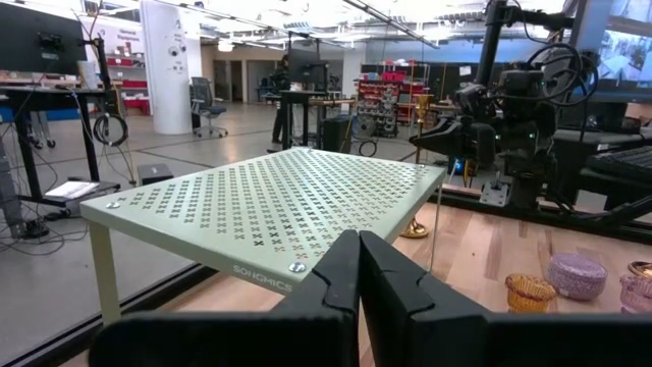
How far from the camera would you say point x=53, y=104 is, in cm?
I'd estimate 216.7cm.

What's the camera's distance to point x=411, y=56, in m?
4.383m, roughly.

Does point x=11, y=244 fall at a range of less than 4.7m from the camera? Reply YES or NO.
YES

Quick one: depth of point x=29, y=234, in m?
The depth is 2.105m.

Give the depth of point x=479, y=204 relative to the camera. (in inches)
Looks like 24.5in.

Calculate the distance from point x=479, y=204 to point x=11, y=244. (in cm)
The distance is about 267.8cm.

